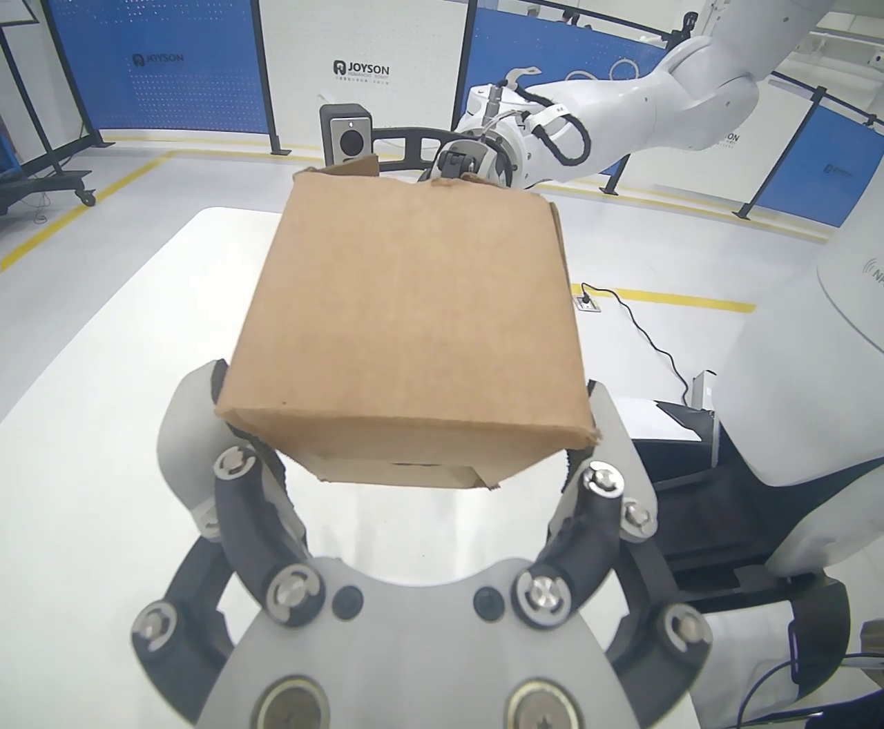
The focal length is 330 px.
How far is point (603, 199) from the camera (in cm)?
278.0
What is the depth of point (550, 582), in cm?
6.1
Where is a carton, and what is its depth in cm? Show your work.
Location: (406, 310)
Opposite edges: (244, 322), (579, 340)
Size in the image = √((579 − 244)² + (340 − 322)²) = 335 px
Actual size ≈ 8.6 cm
Distance = focal length × actual size ÷ size in the image = 330 × 8.6 ÷ 335 = 8.5 cm
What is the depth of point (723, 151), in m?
2.65
